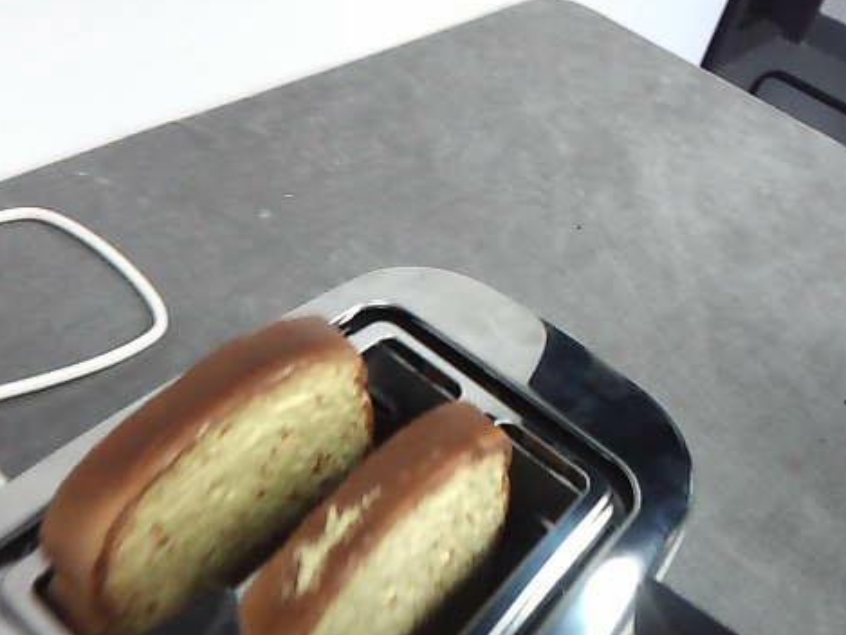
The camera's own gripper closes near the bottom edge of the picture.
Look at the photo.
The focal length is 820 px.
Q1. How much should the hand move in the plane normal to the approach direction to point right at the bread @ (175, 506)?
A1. left: 6.7 cm / down: 2.4 cm

